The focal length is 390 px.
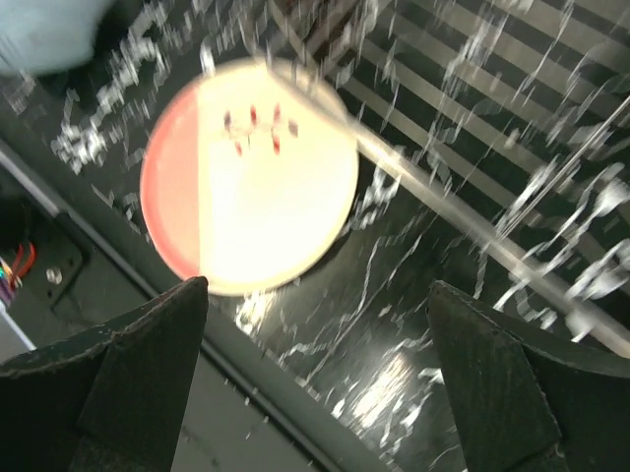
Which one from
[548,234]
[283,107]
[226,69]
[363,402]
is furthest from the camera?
[226,69]

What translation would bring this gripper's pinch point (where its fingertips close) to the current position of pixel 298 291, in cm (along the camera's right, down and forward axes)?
(-1.5, 2.4, 17.9)

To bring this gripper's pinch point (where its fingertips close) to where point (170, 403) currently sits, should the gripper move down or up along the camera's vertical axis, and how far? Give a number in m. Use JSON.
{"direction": "down", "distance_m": 0.029}

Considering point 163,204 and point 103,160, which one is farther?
point 103,160

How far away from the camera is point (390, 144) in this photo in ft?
1.057

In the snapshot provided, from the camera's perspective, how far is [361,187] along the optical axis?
324 millimetres

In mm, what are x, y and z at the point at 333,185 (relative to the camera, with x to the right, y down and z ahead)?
(12, -46, 322)

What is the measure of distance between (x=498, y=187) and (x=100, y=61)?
0.429 m

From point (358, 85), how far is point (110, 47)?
28.7 centimetres

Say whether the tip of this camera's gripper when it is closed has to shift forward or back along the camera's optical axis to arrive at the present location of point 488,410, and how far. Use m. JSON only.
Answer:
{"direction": "back", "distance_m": 0.054}

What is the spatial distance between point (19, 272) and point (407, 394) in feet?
1.357

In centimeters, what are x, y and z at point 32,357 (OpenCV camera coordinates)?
(-5.8, 2.4, 7.7)

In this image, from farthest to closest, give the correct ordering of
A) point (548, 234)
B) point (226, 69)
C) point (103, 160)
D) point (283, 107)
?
1. point (103, 160)
2. point (226, 69)
3. point (283, 107)
4. point (548, 234)

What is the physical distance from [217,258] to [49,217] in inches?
8.24

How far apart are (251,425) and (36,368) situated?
28.7cm

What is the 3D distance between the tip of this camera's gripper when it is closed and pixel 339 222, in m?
0.169

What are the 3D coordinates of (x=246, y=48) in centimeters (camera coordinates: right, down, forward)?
(-7.0, -18.6, 37.1)

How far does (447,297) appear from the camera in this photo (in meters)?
0.126

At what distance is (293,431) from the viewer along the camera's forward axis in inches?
12.46

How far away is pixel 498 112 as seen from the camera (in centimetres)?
30.2

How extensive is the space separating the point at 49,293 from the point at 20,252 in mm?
60

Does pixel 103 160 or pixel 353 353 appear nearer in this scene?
pixel 353 353

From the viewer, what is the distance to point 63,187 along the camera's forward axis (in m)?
0.415

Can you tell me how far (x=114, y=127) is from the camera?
1.326 ft

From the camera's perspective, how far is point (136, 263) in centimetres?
38.0

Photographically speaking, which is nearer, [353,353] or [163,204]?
[353,353]

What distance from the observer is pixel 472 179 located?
301mm
